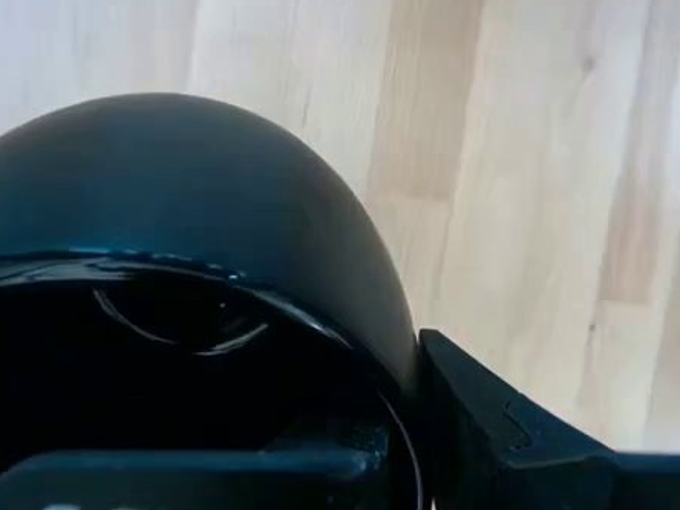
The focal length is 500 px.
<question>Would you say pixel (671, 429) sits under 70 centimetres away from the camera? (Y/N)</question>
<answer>Y.</answer>
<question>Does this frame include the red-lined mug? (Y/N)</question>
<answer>N.</answer>
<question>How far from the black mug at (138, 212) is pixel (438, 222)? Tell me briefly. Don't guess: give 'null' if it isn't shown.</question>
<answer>A straight line from pixel (438, 222) to the black mug at (138, 212) would be 21.6 centimetres long.</answer>
